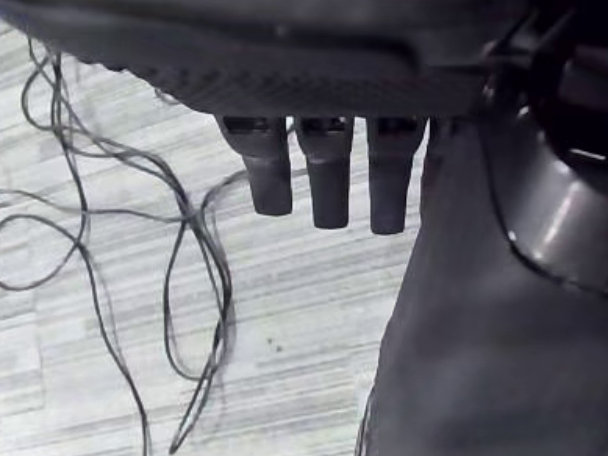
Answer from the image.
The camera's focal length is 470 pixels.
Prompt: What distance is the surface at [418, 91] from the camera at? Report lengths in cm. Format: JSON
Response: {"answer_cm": 6.5}

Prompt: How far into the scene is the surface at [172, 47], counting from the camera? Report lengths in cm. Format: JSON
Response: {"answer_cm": 6.1}

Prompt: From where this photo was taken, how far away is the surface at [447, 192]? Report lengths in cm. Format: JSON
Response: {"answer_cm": 7.8}

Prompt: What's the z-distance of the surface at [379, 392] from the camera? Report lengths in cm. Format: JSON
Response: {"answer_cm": 12.7}

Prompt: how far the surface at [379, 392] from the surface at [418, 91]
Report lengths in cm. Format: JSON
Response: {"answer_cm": 8.9}

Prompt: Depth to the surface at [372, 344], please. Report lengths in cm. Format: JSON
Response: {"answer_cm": 60.3}

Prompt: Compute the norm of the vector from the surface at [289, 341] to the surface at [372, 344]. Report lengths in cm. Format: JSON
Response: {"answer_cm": 11.7}

